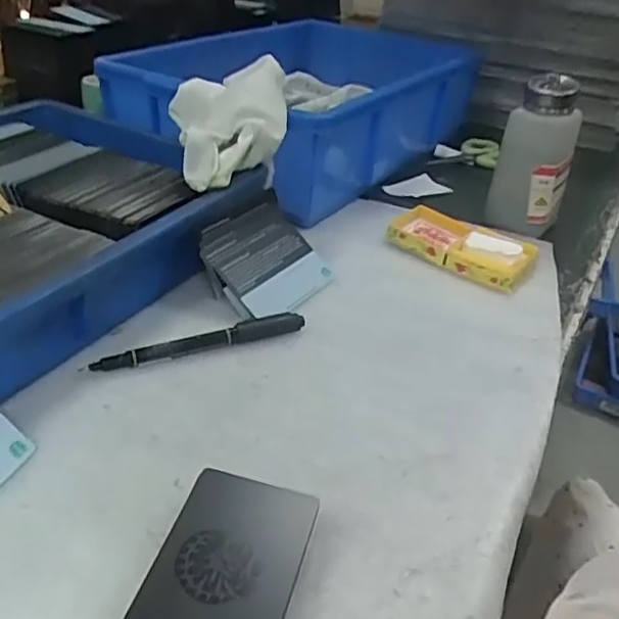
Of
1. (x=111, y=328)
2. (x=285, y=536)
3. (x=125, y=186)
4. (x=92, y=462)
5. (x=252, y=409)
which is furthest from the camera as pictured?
(x=125, y=186)

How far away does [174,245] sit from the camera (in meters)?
0.393

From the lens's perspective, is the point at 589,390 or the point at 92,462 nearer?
the point at 92,462

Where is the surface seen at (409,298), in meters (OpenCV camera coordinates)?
(0.071, -0.008, 0.445)

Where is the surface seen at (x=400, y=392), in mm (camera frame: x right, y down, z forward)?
(53, 48, 359)

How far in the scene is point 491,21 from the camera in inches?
25.95

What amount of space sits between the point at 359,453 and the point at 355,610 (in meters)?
0.084

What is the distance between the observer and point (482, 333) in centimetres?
41.0

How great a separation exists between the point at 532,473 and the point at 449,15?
538 millimetres

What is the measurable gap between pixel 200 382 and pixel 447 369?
147 mm

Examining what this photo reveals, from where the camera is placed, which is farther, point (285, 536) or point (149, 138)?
point (149, 138)

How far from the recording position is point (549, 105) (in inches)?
18.81

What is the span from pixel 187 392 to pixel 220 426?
3.1 cm

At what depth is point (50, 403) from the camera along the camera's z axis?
335 mm

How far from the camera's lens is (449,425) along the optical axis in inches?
13.43

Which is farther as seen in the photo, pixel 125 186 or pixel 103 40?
pixel 103 40

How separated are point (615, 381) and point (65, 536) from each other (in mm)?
1420

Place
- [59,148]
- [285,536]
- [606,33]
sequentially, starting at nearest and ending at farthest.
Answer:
[285,536] → [59,148] → [606,33]

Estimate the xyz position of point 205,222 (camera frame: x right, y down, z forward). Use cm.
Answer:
(-6.8, -5.7, 40.7)

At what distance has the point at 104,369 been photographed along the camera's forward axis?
1.156 ft

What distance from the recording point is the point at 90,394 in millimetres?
343

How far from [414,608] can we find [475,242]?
28.6cm

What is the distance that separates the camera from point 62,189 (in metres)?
0.422
